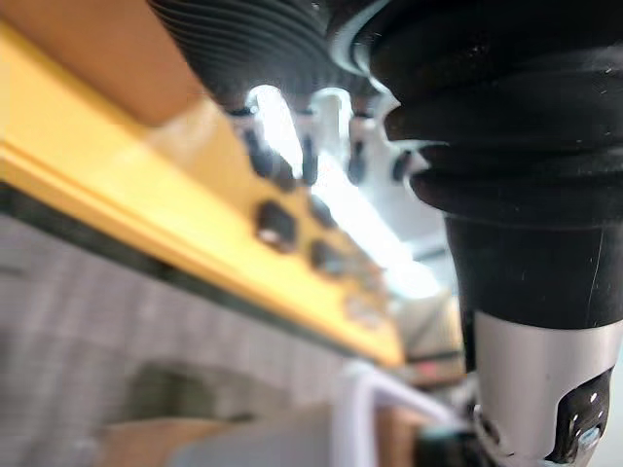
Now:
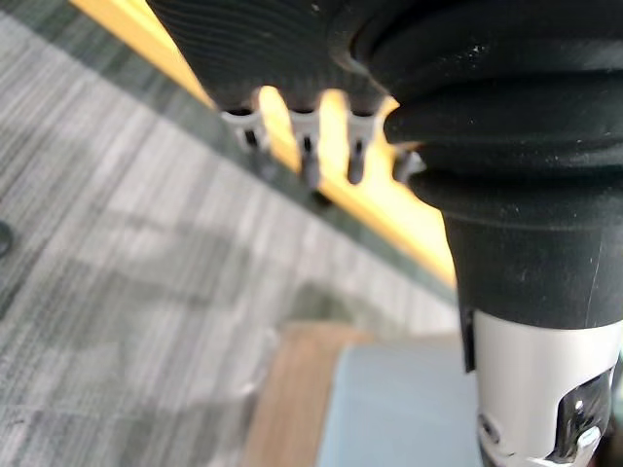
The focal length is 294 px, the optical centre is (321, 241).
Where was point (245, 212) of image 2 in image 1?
[45, 287]
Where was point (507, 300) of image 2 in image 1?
on the gripper
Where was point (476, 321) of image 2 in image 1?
on the gripper
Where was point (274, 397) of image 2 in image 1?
out of view
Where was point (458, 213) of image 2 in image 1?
on the gripper
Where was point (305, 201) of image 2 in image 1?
[140, 265]
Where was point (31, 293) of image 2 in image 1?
out of view
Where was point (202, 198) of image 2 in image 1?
out of view
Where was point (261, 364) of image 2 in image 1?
out of view
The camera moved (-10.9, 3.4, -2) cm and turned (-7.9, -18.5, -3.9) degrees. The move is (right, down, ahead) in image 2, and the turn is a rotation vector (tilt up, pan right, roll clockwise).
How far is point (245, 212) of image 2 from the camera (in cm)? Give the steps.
Same point in image 1: (45, 287)
Lens distortion: small
With the camera's turn undone = (45, 287) rotated by (7.9, 18.5, 3.9) degrees = (186, 229)
Disparity in x = 186 − 245 = -59 px
Pixels from centre = 186 − 321 = -135 px
Depth = (focal length × move right − pixels from centre × move ahead) ÷ disparity = (294 × (-10.9) − (-135) × (-2)) ÷ (-59) = (-3204.6 − 270) ÷ (-59) = -3474.6 ÷ (-59) = 58.9 cm
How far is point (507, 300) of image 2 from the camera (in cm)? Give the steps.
Same point in image 1: it moves with the camera, so can't triangulate
Depth by eye ≈ 7.0 cm
